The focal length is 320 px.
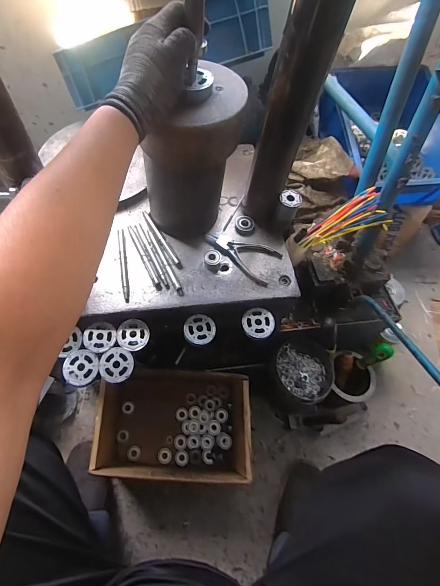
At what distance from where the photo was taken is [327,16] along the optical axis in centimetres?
31.3

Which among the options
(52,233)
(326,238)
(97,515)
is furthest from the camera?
(97,515)

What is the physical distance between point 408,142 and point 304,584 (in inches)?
22.78

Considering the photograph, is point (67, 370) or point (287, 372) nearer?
point (67, 370)

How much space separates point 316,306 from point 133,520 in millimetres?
628

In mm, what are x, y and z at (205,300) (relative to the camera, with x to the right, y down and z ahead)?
(-28, 7, 535)

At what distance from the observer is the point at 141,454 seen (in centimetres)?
81.7

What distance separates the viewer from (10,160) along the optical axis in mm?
389

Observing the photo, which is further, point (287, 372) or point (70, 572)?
point (287, 372)

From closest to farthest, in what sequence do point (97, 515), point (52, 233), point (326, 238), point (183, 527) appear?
point (52, 233), point (326, 238), point (97, 515), point (183, 527)

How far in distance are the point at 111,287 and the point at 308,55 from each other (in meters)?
0.426

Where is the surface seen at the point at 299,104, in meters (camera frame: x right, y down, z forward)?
(0.102, -0.248, 0.400)

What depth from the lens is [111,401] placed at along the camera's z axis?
709 millimetres

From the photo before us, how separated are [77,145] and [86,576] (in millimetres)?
530

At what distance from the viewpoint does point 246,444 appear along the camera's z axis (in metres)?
0.689

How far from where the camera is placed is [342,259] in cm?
68.6

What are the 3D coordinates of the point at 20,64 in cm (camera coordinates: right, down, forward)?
(-55.7, -64.1, 75.0)

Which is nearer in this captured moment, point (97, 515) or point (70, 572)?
point (70, 572)

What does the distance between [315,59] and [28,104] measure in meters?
0.915

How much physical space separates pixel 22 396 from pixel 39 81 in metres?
0.980

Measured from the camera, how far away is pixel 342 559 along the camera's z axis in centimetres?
45.3

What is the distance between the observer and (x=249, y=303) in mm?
550

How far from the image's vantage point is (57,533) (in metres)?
0.446
